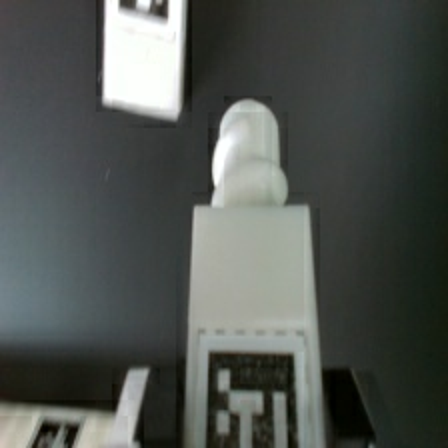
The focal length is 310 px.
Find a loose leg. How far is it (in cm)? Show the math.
Pixel: (145, 57)
Endpoints: (102, 57), (182, 61)
Size in pixels = sqrt((182 - 102)^2 + (61 - 57)^2) = 80 px
True size: about 3.2 cm
Distance from the camera = focal length * true size / size in pixels = 310 * 3.2 / 80 = 12.4 cm
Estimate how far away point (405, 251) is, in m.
0.185
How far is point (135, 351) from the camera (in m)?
0.179
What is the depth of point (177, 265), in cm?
17.4
